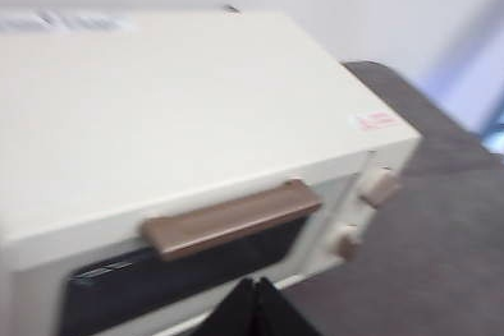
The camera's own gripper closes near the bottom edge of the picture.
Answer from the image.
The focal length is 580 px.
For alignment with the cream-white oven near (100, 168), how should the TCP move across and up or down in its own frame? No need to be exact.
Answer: Left: 9 cm, then down: 4 cm
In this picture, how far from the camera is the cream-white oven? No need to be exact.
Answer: 35 cm
